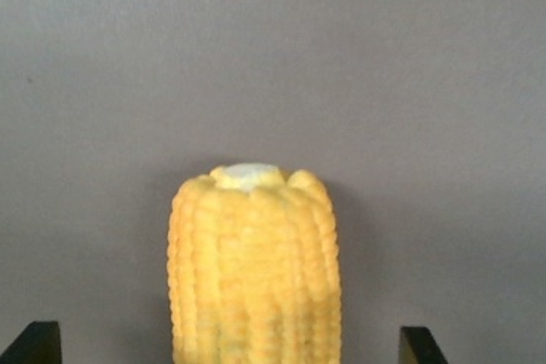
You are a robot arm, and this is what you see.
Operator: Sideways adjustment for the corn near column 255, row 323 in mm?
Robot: Right by 6 mm
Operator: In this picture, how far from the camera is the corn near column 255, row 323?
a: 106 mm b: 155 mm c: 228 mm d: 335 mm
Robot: b
